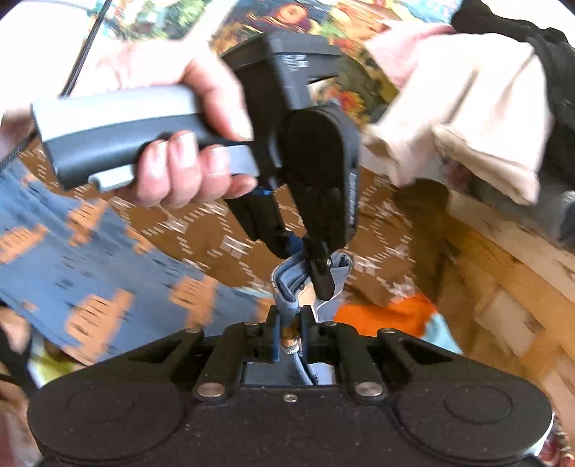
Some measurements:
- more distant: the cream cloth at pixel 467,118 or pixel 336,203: the cream cloth at pixel 467,118
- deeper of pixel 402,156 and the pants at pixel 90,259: pixel 402,156
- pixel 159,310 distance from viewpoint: 223 mm
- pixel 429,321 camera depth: 274 mm
